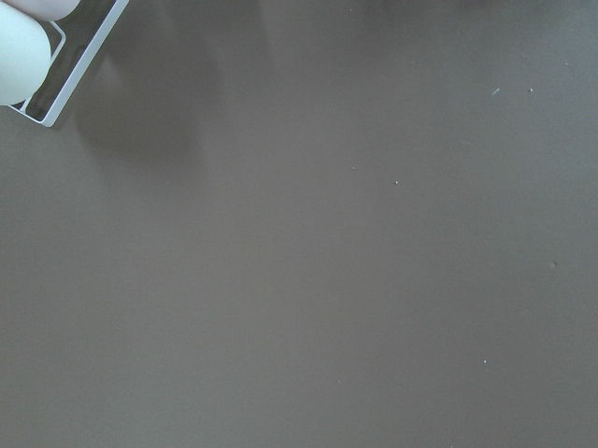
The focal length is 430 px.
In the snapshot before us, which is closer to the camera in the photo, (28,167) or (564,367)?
(564,367)

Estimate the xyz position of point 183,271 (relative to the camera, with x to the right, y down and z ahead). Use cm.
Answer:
(-10.7, 4.1, 40.2)

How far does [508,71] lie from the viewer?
40.5 cm

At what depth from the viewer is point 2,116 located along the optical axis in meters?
0.416

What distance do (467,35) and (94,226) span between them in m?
0.394

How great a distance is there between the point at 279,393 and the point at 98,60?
35.8 cm

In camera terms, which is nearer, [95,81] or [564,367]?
[564,367]

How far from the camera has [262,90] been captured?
0.411m

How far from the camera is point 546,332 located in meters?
0.389

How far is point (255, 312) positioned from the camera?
0.398 meters

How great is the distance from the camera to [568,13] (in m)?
0.407

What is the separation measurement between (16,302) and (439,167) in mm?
414

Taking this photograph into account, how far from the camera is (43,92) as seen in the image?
408mm

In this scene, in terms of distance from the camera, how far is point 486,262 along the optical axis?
395mm

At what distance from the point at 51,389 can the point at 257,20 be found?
39.6 centimetres

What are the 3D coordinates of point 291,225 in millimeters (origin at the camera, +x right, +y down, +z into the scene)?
(-7, -1, 402)

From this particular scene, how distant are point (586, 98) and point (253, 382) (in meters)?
0.403

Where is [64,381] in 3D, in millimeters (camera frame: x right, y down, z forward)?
(-216, 143, 399)

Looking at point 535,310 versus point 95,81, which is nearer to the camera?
point 535,310

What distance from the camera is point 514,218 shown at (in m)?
0.396

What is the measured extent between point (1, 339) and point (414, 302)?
384 millimetres
